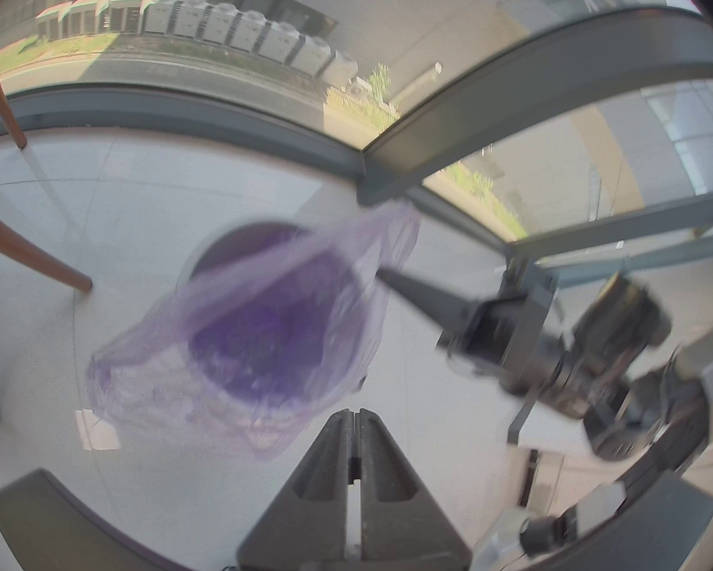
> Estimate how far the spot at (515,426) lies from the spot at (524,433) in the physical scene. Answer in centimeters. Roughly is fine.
9 centimeters.
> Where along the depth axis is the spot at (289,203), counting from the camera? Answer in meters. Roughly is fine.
0.51 meters.
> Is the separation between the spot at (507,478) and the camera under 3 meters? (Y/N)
Y.
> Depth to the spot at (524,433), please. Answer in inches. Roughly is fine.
48 inches.
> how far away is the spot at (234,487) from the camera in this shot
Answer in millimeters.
319 millimeters.
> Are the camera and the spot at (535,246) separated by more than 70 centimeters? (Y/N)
Y.
